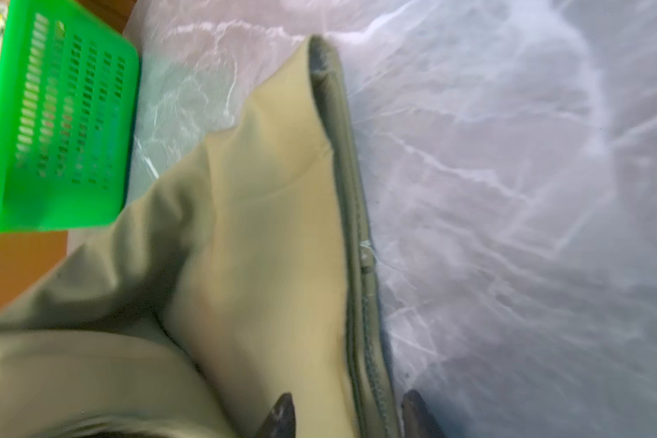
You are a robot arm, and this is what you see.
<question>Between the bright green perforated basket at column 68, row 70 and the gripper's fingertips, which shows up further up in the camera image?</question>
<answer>the bright green perforated basket at column 68, row 70</answer>
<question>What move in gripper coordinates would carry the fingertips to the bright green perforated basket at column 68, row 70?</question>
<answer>left 25.9 cm, up 9.8 cm and forward 25.2 cm</answer>
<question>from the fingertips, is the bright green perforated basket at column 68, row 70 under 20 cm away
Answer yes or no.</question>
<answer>no</answer>
